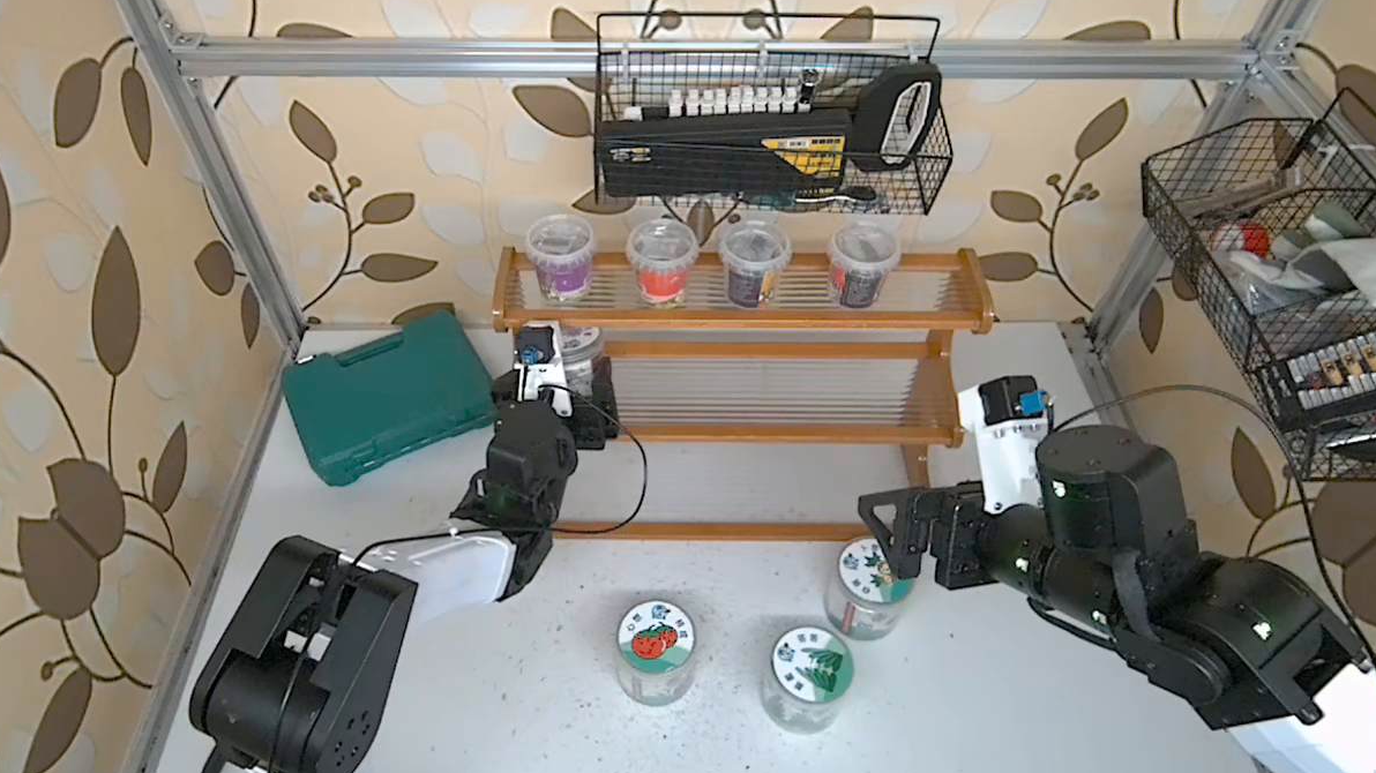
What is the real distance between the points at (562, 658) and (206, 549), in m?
0.49
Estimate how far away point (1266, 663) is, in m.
0.43
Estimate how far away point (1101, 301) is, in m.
1.22
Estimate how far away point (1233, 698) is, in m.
0.44
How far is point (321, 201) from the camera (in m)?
1.10
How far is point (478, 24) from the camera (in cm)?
92.2
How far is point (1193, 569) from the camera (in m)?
0.49
